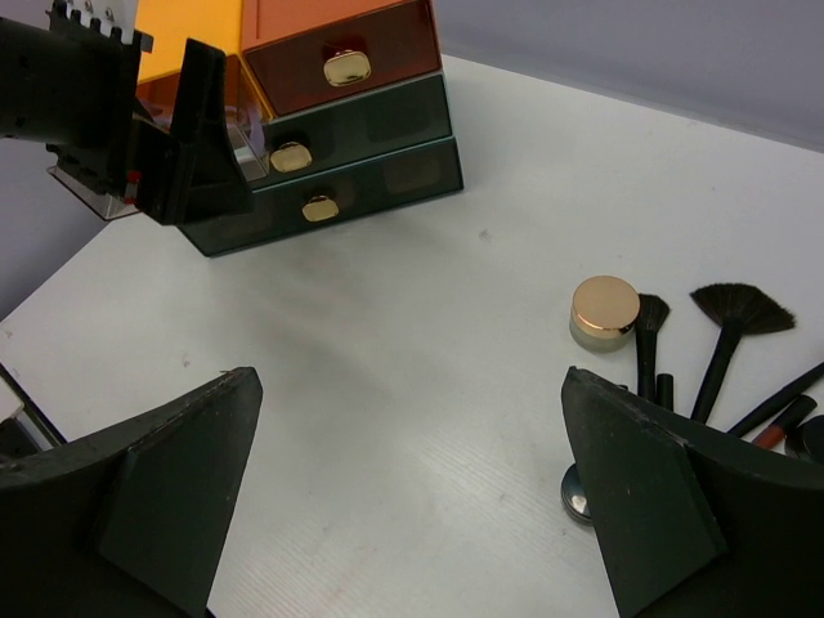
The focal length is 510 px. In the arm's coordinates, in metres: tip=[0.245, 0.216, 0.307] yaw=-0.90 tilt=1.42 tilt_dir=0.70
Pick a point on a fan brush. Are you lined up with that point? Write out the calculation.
Fan brush: at (739, 308)
Spot straight below the gripper: (490, 532)
Gap right in the image ≈ 0.238 m
Gap up in the image ≈ 0.178 m
Image right, in the arm's axes = (cos(yaw), sin(yaw)) = (cos(-0.90), sin(-0.90)) = (0.622, -0.783)
Image up, in the arm's axes = (-sin(yaw), cos(yaw)) = (0.783, 0.622)
Move = gap right × image right + gap up × image up = 0.238 × (0.622, -0.783) + 0.178 × (0.783, 0.622) = (0.287, -0.076) m
Goal = tip + move = (0.245, 0.216) + (0.287, -0.076) = (0.532, 0.140) m
Length of the move = √(0.287² + (-0.076)²) = 0.297 m
Lined up (within 0.02 m)? 0.297 ≥ 0.02, so no
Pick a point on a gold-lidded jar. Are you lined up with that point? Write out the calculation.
Gold-lidded jar: at (605, 301)
Spot straight below the gripper: (490, 532)
Gap right in the image ≈ 0.117 m
Gap up in the image ≈ 0.175 m
Image right, in the arm's axes = (cos(yaw), sin(yaw)) = (cos(-0.90), sin(-0.90)) = (0.622, -0.783)
Image up, in the arm's axes = (-sin(yaw), cos(yaw)) = (0.783, 0.622)
Move = gap right × image right + gap up × image up = 0.117 × (0.622, -0.783) + 0.175 × (0.783, 0.622) = (0.210, 0.017) m
Goal = tip + move = (0.245, 0.216) + (0.210, 0.017) = (0.455, 0.233) m
Length of the move = √(0.210² + 0.017²) = 0.211 m
Lined up (within 0.02 m)? 0.211 ≥ 0.02, so no
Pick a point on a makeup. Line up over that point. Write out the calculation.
Makeup: at (805, 404)
Spot straight below the gripper: (490, 532)
Gap right in the image ≈ 0.255 m
Gap up in the image ≈ 0.083 m
Image right, in the arm's axes = (cos(yaw), sin(yaw)) = (cos(-0.90), sin(-0.90)) = (0.622, -0.783)
Image up, in the arm's axes = (-sin(yaw), cos(yaw)) = (0.783, 0.622)
Move = gap right × image right + gap up × image up = 0.255 × (0.622, -0.783) + 0.083 × (0.783, 0.622) = (0.224, -0.148) m
Goal = tip + move = (0.245, 0.216) + (0.224, -0.148) = (0.469, 0.068) m
Length of the move = √(0.224² + (-0.148)²) = 0.268 m
Lined up before the move (within 0.02 m)? 0.268 ≥ 0.02, so no
